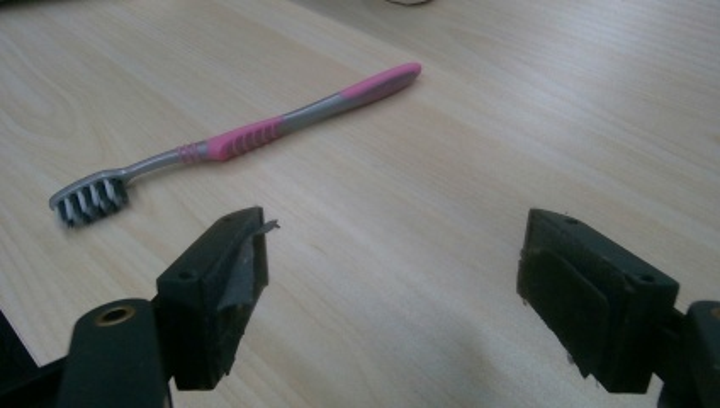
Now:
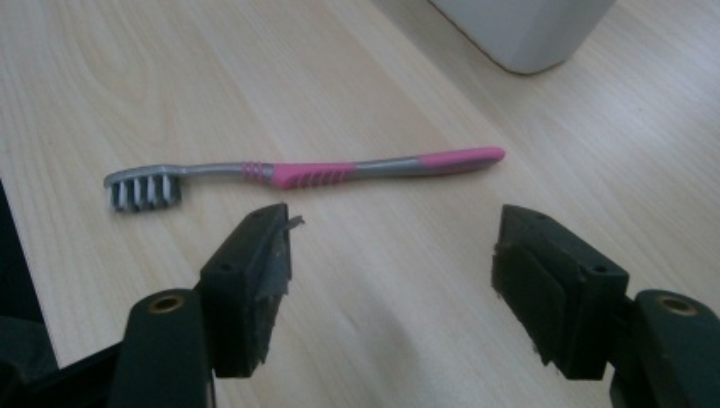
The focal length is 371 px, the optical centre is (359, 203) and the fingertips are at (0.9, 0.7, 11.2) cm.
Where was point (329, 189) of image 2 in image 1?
[266, 148]
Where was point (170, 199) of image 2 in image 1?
[116, 199]
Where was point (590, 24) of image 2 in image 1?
out of view
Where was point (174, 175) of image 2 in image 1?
[115, 178]
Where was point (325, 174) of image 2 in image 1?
[255, 132]
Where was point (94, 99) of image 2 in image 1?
[26, 146]
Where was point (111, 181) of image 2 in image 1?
[55, 200]
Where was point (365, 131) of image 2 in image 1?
[287, 92]
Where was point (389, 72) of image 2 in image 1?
[296, 39]
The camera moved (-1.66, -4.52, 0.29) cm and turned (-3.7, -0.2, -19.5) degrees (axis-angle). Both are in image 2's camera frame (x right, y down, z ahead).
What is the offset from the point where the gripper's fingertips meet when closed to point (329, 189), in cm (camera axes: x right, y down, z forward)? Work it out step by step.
Same point in image 1: (266, 148)
Lens distortion: small
Corrected for the turn = (266, 148) rotated by (3.7, 0.2, 19.5) degrees = (294, 96)
Disparity in y = 96 - 189 = -93 px
Pixels from centre = 96 - 203 = -107 px
Depth = (focal length * move down - pixels from centre * move ahead) / disparity = (371 * (-4.52) - (-107) * 0.29) / (-93) = (-1676.92 - (-31.03)) / (-93) = -1645.89 / (-93) = 17.7 cm
Right of the camera = (x - centre x) * depth / focal length = (329 - 359) * 17.7 / 371 = -1.4 cm
Down from the camera = (y - centre y) * depth / focal length = (189 - 203) * 17.7 / 371 = -0.7 cm
Offset = (right, down, depth) - fingertips = (-1.4, -0.7, 17.7) - (0.9, 0.7, 11.2) = (-2.3, -1.4, 6.5) cm
Is that point where the fingertips would close? no
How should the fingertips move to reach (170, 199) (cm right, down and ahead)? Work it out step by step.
Same point in image 1: (116, 199)
Lens distortion: small
Corrected for the turn = (116, 199) rotated by (3.7, 0.2, 19.5) degrees = (135, 94)
Disparity in y = 94 - 199 = -105 px
Pixels from centre = 94 - 203 = -109 px
Depth = (focal length * move down - pixels from centre * move ahead) / disparity = (371 * (-4.52) - (-109) * 0.29) / (-105) = (-1676.92 - (-31.61)) / (-105) = -1645.31 / (-105) = 15.7 cm
Right of the camera = (x - centre x) * depth / focal length = (170 - 359) * 15.7 / 371 = -8.0 cm
Down from the camera = (y - centre y) * depth / focal length = (199 - 203) * 15.7 / 371 = -0.2 cm
Offset = (right, down, depth) - fingertips = (-8.0, -0.2, 15.7) - (0.9, 0.7, 11.2) = (-8.9, -0.9, 4.5) cm
Is that point where the fingertips would close? no
